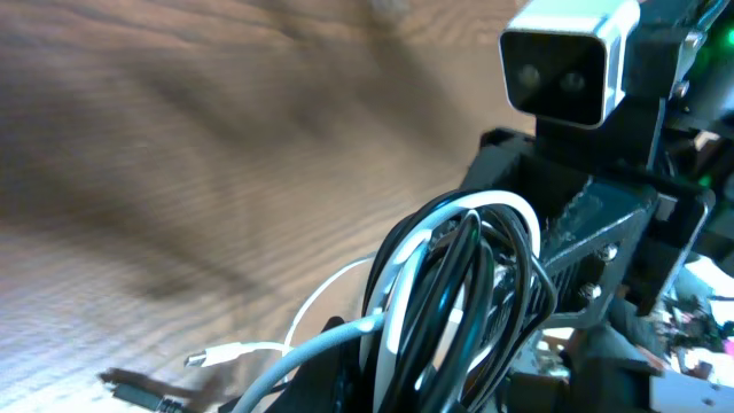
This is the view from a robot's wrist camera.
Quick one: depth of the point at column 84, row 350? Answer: Approx. 6.8 inches
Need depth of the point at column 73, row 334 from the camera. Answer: Approx. 6.7 inches
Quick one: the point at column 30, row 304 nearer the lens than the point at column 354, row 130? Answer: Yes
